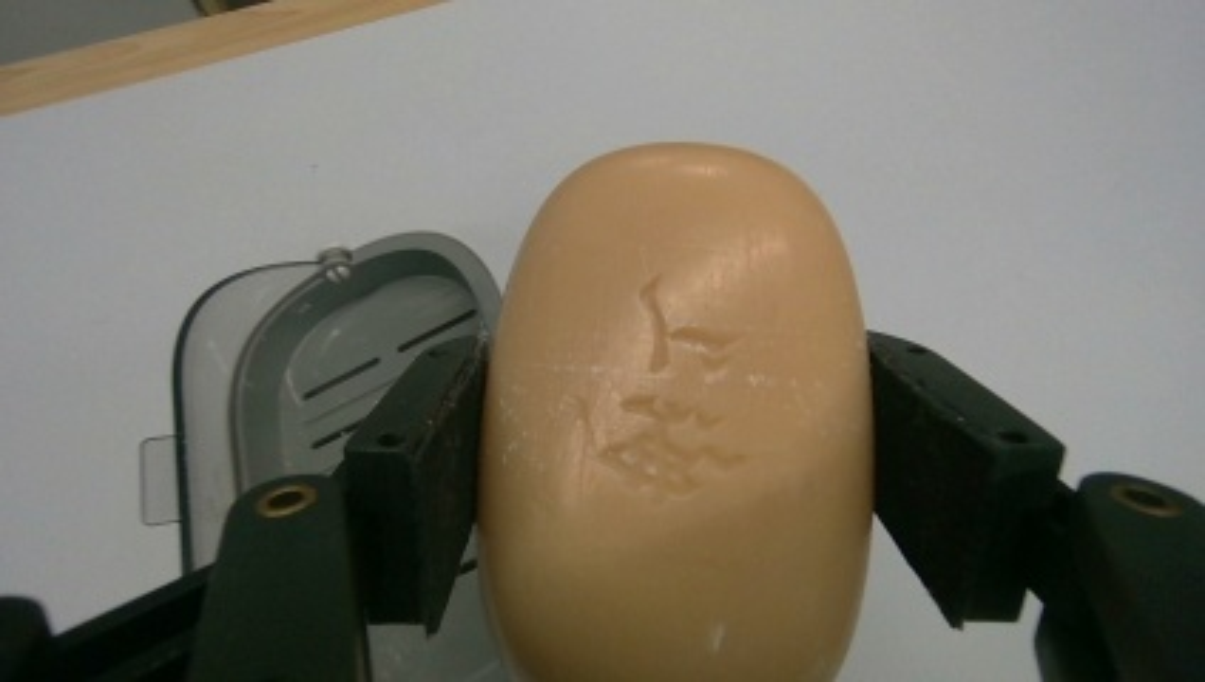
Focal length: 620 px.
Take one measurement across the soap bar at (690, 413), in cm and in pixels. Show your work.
Real size ≈ 5.3 cm
Endpoints: (487, 413), (871, 413)
Apparent size = 871 - 487 = 384 px
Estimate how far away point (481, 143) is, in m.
0.27
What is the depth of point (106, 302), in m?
0.23
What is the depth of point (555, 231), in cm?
9.3
